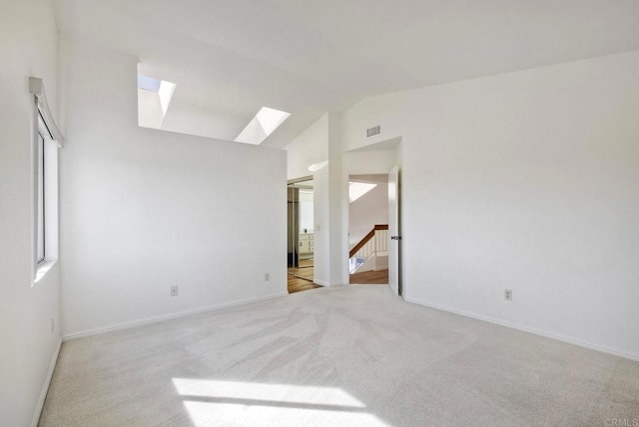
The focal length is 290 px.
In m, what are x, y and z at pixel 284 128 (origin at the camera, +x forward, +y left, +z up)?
(5.50, 0.67, 1.61)

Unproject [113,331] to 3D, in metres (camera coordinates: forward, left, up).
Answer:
(3.06, 2.18, -1.24)

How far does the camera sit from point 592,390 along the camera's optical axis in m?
2.04

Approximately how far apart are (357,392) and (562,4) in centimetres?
317

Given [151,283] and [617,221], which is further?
[151,283]

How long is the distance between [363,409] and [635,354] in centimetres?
252

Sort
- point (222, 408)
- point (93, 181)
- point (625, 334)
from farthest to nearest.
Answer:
point (93, 181) → point (625, 334) → point (222, 408)

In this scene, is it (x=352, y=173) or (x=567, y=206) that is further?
(x=352, y=173)

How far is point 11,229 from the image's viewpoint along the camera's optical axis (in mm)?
1391

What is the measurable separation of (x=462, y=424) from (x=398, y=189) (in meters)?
3.44

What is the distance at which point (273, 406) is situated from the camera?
186 centimetres

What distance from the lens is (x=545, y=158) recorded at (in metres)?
2.98

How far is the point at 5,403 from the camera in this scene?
1229 millimetres

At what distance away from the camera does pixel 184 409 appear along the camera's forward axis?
183 cm

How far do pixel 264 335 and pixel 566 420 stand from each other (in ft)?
7.77

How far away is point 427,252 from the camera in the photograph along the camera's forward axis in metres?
4.02

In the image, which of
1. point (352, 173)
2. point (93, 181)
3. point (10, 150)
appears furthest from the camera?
point (352, 173)

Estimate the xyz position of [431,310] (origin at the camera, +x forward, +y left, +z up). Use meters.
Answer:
(3.80, -1.47, -1.27)

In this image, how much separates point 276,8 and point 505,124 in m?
2.68

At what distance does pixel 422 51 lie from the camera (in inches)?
119

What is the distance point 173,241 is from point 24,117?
2.09 m

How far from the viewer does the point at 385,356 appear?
8.25ft

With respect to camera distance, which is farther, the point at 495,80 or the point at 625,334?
the point at 495,80
